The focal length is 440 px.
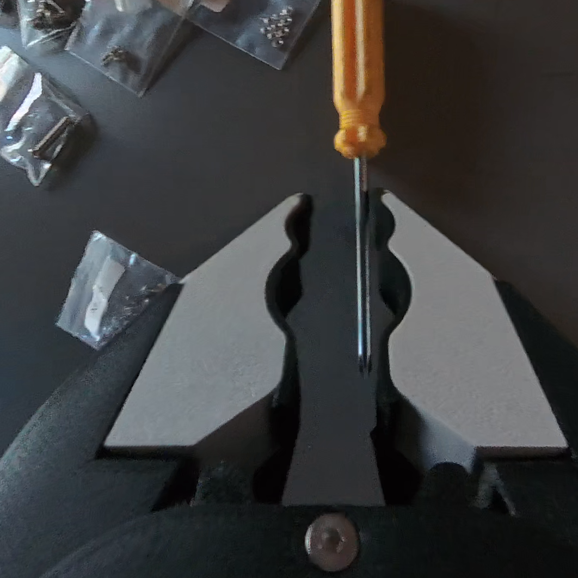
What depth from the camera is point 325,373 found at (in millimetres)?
156

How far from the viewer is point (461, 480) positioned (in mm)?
60

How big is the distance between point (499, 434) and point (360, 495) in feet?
0.324

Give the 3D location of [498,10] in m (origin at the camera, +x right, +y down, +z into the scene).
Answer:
(0.074, -0.098, 0.135)

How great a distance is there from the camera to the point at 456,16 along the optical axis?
0.140 meters

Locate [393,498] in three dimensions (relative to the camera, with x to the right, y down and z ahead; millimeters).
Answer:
(36, 67, 148)

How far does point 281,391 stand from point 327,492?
0.096 meters

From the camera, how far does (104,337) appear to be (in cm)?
18.4

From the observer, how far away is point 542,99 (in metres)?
0.131

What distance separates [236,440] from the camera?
0.072m

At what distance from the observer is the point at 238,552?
0.054 meters

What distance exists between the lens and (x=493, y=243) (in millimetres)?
137

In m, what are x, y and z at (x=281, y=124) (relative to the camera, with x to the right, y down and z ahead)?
(-0.001, -0.063, 0.163)

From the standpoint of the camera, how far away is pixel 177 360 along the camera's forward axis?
0.083 meters

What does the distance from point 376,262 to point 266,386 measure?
3.36 inches
